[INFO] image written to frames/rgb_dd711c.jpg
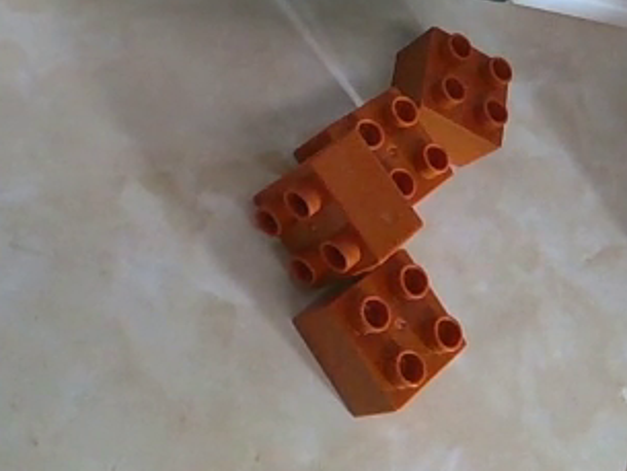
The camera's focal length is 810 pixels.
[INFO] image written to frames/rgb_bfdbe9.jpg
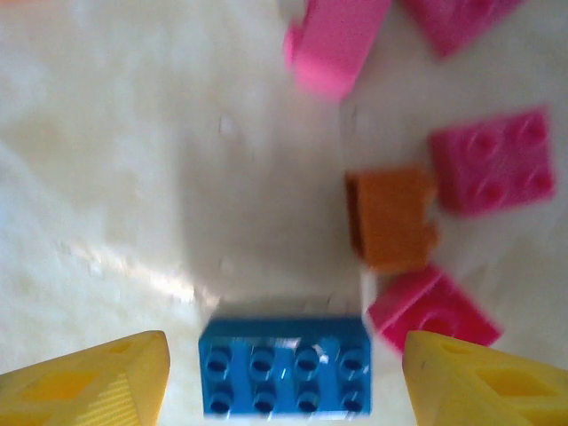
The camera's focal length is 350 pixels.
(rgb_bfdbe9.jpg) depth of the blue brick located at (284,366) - 12.8 cm
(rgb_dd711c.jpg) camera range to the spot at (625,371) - 28.4 cm
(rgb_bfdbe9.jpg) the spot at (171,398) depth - 15.2 cm
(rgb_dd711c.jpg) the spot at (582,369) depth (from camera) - 27.4 cm
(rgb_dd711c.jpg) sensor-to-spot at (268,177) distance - 23.2 cm
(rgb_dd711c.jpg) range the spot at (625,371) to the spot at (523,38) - 12.2 cm
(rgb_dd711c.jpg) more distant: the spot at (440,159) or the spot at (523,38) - the spot at (523,38)
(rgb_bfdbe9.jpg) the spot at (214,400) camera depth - 12.5 cm
